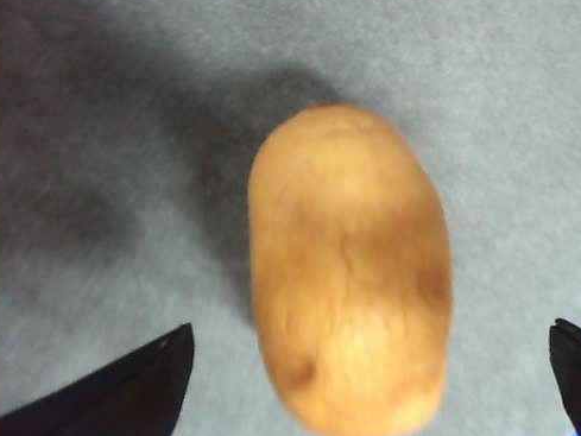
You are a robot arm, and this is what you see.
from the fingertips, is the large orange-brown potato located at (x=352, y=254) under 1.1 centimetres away nope
